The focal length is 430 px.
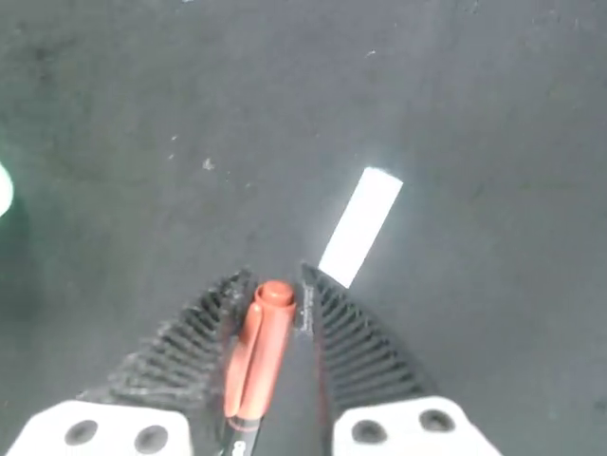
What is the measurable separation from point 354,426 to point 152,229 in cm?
16.7

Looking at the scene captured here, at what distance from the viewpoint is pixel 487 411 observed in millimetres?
257

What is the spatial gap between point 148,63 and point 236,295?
13.3cm

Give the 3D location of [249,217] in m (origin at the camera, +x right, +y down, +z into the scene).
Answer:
(-0.024, -0.003, 0.218)

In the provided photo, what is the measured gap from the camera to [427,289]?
234 mm

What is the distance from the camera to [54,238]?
215 mm

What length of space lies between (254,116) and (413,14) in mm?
86

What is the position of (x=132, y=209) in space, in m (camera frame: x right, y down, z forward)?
(-0.082, -0.007, 0.214)

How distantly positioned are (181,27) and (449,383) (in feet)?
0.77

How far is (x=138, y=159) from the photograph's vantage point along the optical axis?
207mm

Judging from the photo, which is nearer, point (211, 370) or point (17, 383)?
point (211, 370)

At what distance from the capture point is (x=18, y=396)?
237 millimetres

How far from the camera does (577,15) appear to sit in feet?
0.66

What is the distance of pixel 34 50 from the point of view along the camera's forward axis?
19.2 centimetres

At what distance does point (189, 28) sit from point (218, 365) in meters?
0.16

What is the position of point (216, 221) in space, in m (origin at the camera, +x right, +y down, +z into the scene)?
(-0.041, -0.001, 0.218)

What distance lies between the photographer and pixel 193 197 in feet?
0.70

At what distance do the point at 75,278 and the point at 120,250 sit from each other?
0.03 metres

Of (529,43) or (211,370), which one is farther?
(529,43)

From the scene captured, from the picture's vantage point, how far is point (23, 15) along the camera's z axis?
187 millimetres
